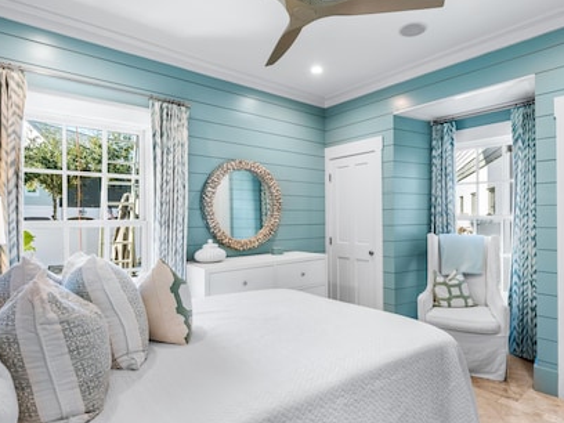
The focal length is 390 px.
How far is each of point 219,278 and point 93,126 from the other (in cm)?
157

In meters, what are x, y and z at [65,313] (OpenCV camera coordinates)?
(-0.59, 0.28, 1.13)

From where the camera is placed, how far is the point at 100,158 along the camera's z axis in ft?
10.9

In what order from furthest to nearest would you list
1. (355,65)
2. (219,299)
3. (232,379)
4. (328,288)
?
(328,288), (355,65), (219,299), (232,379)

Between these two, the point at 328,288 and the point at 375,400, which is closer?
the point at 375,400

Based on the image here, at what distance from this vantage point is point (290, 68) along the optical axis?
364cm

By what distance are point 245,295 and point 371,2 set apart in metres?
1.80

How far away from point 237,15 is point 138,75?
102cm

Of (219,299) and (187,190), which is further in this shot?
(187,190)

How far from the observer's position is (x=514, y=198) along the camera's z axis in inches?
131

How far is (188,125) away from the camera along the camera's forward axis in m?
3.56

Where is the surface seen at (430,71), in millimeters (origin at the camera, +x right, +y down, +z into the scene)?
(1326, -1239, 3411)

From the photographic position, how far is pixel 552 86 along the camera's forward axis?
262cm

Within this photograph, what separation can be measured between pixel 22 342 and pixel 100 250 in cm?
239

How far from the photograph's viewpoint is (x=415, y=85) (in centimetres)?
356

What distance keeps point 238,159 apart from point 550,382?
3126 millimetres

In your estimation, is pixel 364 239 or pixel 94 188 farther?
pixel 364 239

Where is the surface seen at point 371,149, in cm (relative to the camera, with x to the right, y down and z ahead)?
(92, -62, 394)

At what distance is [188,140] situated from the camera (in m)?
3.56

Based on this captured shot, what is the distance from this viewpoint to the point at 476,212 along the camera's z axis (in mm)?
3884

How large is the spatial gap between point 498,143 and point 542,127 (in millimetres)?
997

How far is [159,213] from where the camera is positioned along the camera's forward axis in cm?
331

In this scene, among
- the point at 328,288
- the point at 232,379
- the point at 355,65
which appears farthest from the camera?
the point at 328,288
